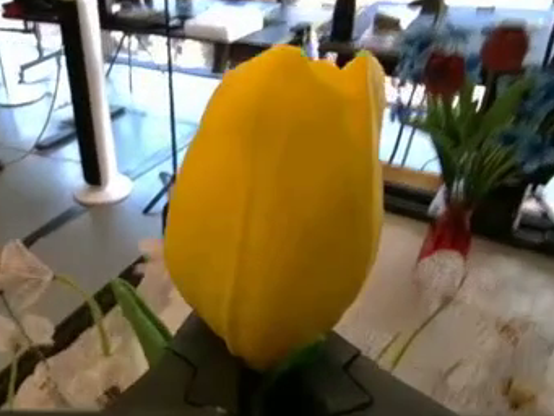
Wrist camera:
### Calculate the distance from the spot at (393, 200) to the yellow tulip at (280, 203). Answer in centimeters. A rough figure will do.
Close to 82 centimeters.

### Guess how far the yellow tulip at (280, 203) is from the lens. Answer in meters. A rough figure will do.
Looks like 0.07 meters.

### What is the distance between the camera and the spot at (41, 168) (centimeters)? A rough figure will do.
Estimated at 259 centimeters.

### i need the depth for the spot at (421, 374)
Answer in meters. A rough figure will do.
Depth: 0.57 meters.

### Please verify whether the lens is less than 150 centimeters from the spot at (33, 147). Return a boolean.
False

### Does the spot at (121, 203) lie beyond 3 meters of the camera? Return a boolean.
False

